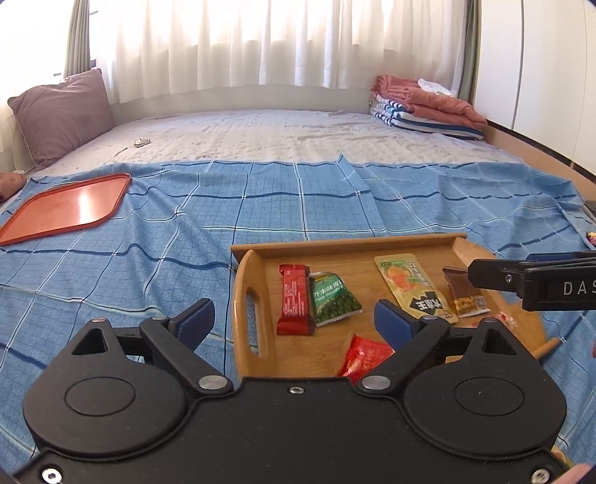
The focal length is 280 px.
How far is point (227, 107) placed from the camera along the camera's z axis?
1367mm

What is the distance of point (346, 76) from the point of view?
4.287ft

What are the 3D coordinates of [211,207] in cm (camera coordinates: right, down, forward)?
(-15.0, -4.7, 47.1)

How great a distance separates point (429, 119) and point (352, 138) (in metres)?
0.490

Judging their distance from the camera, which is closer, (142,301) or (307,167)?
(142,301)

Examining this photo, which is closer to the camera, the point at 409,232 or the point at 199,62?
the point at 409,232

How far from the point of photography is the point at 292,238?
16.02 inches

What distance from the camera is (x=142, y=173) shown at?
0.591m

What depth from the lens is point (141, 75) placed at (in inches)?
45.83

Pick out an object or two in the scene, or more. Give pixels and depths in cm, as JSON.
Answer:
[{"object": "flat orange plastic tray", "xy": [71, 203], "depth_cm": 47.6}]

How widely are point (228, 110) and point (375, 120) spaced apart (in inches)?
30.35

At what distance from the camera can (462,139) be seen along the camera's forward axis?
1.180 metres

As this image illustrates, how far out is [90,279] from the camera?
11.74 inches

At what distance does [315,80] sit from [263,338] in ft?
4.629

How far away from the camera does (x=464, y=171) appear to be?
733mm

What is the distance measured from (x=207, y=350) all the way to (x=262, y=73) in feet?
4.608

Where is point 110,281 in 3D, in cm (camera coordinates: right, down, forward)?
(-24.5, 6.1, 30.2)

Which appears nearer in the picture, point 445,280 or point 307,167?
point 445,280
